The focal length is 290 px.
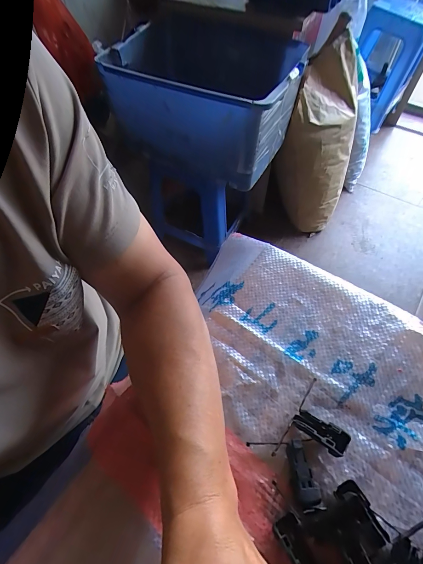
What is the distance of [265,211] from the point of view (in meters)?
1.396

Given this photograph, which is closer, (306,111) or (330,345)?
(330,345)

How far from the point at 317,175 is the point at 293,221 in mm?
276

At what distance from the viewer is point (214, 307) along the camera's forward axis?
1.147 feet

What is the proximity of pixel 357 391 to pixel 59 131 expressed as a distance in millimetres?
334

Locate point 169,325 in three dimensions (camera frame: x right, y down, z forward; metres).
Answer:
(-0.037, 0.038, 0.263)

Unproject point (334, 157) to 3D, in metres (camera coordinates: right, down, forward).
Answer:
(0.457, -0.463, 1.093)

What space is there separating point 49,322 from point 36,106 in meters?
0.163

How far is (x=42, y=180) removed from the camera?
0.189m

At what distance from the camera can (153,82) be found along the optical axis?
69.3 centimetres

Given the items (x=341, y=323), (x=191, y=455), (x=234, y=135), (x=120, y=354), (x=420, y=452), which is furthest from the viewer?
(x=234, y=135)

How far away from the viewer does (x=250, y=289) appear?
358mm

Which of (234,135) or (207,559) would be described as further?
(234,135)

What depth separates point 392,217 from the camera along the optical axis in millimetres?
1381

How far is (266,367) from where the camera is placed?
1.010 ft

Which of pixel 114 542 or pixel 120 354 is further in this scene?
pixel 120 354

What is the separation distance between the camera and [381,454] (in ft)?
0.866

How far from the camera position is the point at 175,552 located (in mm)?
161

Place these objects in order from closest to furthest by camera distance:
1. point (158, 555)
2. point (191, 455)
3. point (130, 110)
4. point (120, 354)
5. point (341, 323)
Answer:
point (191, 455) < point (158, 555) < point (341, 323) < point (120, 354) < point (130, 110)

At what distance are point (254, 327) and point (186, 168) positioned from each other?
0.697 metres

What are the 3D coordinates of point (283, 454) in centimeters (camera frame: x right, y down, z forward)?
(6.6, 15.7, 26.8)

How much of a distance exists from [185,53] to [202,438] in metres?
0.999

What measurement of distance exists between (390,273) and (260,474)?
49.81 inches
